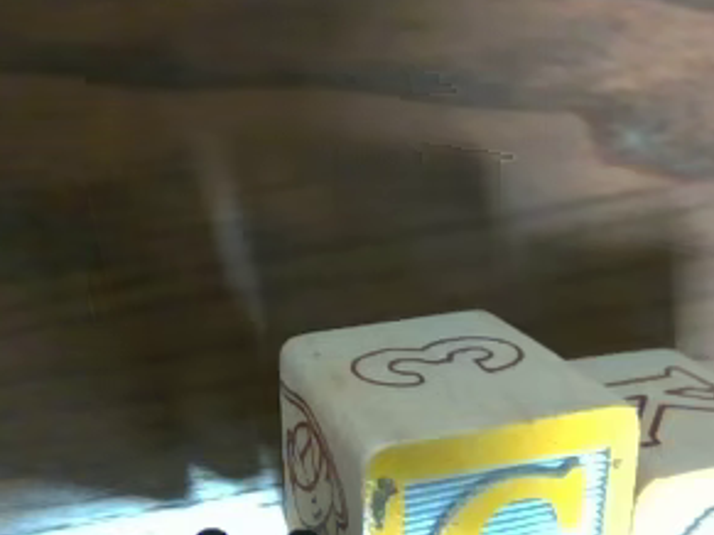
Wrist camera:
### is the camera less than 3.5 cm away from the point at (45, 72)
no

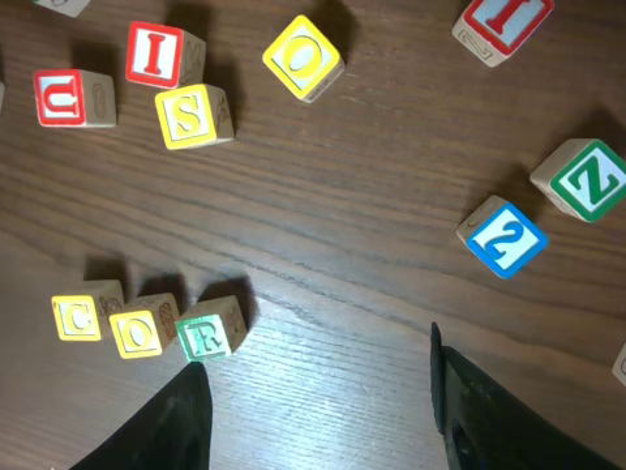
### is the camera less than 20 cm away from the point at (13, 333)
no

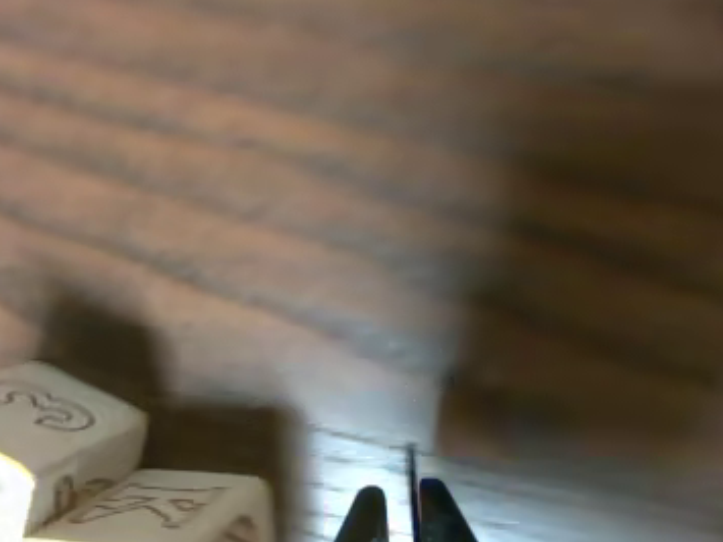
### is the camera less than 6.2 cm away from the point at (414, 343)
no

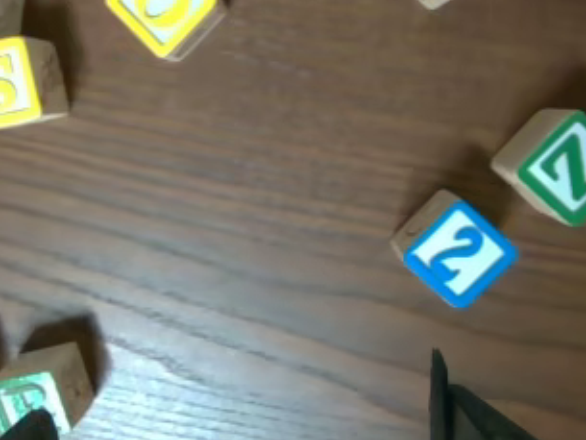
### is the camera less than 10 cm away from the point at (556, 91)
no

